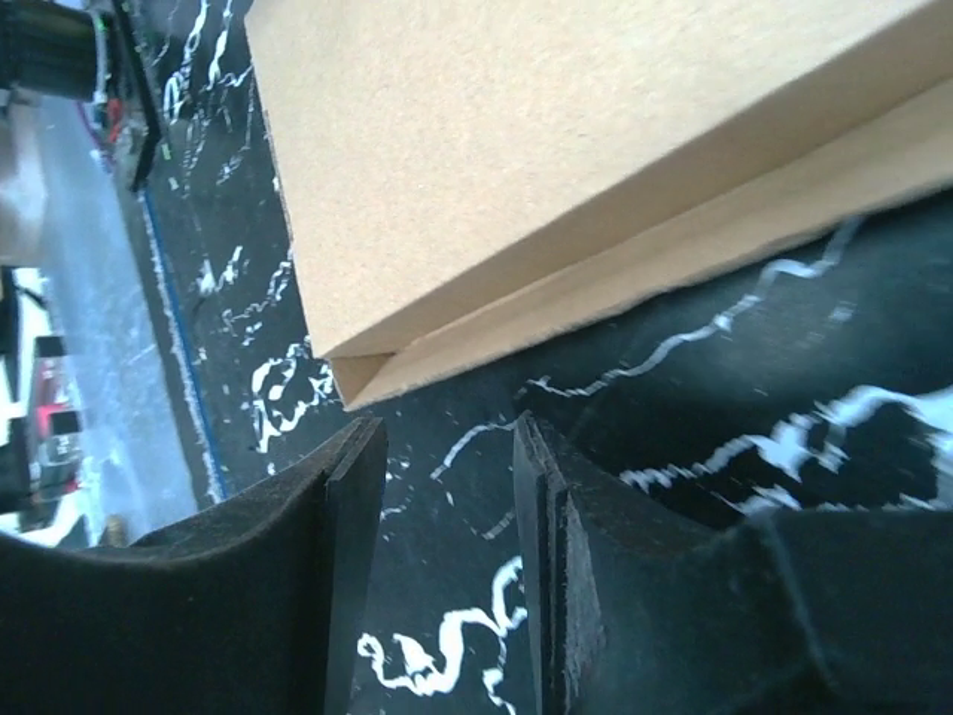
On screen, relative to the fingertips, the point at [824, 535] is lower.
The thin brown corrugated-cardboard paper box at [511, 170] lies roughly 0.065 meters from the fingertips.
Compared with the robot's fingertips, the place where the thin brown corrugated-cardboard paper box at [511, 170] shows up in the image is higher.
